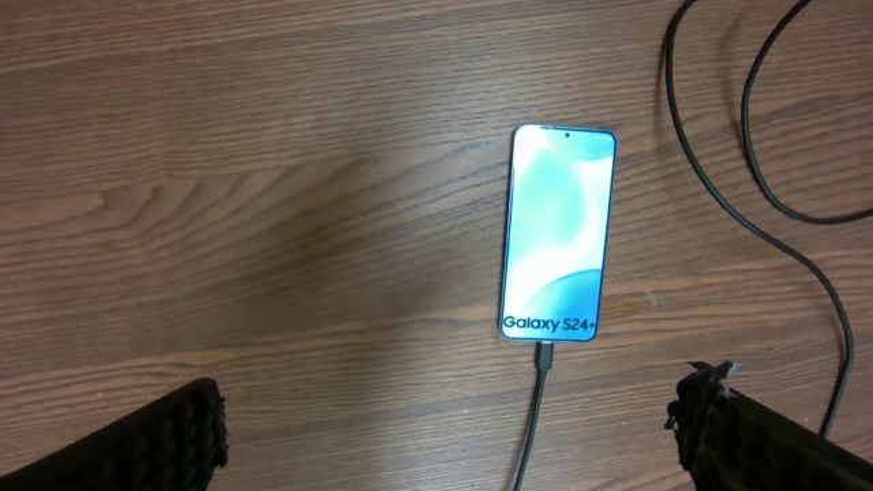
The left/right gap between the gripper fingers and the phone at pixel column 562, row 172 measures 9.1 cm to the right.
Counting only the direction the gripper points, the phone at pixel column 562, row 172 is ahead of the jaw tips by 24.1 cm.
